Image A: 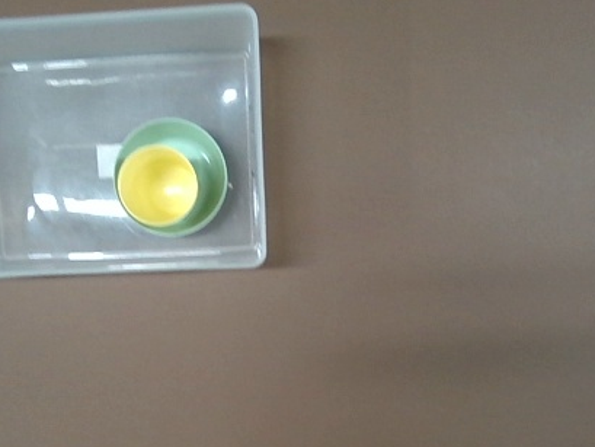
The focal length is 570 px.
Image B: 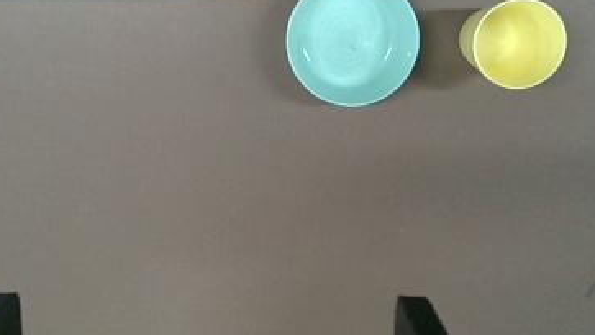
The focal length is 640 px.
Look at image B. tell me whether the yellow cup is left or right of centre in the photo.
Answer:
right
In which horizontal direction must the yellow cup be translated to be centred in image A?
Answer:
right
